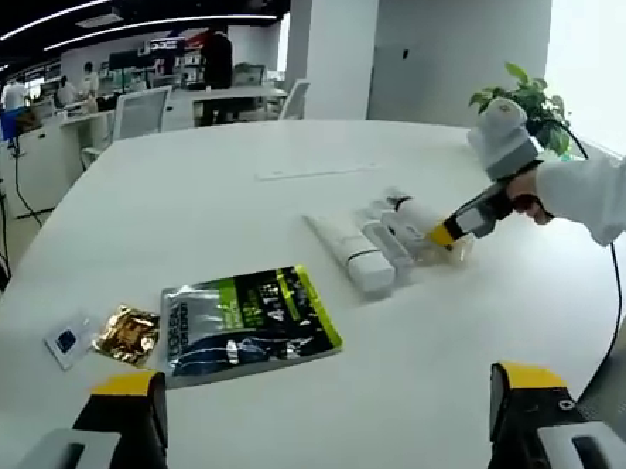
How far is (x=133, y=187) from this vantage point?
53.1cm

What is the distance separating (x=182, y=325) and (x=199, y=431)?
106mm

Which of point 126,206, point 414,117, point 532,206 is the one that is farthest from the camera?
point 414,117

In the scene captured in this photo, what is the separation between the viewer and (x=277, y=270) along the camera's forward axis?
0.330 m

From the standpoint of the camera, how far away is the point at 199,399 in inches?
7.72

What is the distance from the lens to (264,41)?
202.17 inches

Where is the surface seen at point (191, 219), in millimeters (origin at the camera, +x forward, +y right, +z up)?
(428, -184, 22)

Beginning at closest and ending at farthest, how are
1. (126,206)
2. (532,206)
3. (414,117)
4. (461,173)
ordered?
(532,206)
(126,206)
(461,173)
(414,117)

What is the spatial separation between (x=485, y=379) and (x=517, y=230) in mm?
343

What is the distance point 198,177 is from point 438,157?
0.648 m

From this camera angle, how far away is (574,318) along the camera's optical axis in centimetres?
25.9

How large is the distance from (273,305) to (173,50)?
4.871 metres

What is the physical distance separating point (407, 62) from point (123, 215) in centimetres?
360.4

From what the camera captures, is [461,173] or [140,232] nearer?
[140,232]

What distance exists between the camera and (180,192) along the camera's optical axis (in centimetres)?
50.9

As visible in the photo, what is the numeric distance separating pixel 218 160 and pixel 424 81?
10.119 ft

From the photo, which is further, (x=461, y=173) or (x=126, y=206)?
(x=461, y=173)

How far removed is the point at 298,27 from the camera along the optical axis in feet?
8.720

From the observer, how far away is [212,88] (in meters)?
2.860

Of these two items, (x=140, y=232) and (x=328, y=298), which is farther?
(x=140, y=232)

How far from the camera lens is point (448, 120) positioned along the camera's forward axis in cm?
274.6

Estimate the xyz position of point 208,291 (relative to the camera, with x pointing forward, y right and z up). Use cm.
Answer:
(29.6, -10.9, -5.9)

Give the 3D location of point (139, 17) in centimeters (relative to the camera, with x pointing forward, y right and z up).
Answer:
(351.6, -309.0, 373.0)
